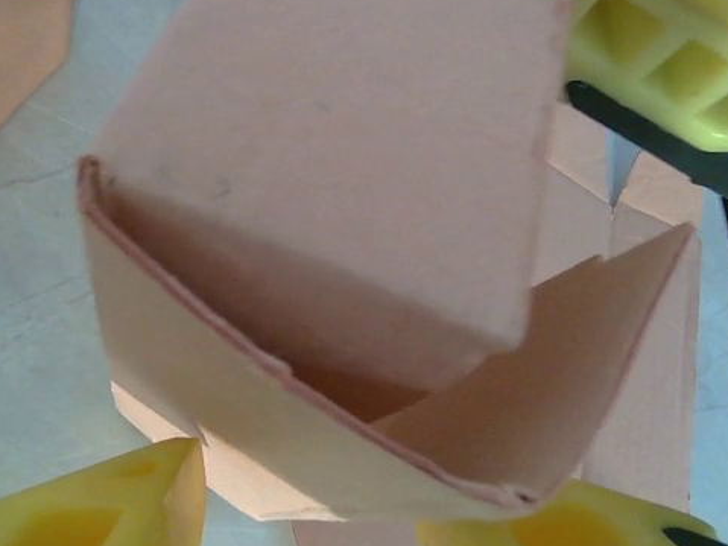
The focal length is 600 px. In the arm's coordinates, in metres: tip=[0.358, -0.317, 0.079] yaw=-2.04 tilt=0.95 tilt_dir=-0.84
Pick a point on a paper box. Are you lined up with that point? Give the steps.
Paper box: at (342, 107)
Going straight down, the gripper lands at: (200, 482)
Gap right in the picture ≈ -0.022 m (measured in the arm's xy plane; from this camera angle, the point appears right of the landing spot)
Gap up in the picture ≈ 0.029 m
Picture right, in the arm's axes = (cos(yaw), sin(yaw)) = (cos(-2.04), sin(-2.04)) = (-0.452, -0.892)
Picture up, in the arm's axes = (-sin(yaw), cos(yaw)) = (0.892, -0.452)
Move = gap right × picture right + gap up × picture up = -0.022 × (-0.452, -0.892) + 0.029 × (0.892, -0.452) = (0.036, 0.007) m
Target = tip + move = (0.358, -0.317) + (0.036, 0.007) = (0.394, -0.310) m
Length of the move = √(0.036² + 0.007²) = 0.037 m
Lined up (within 0.02 m)? 0.037 ≥ 0.02, so no
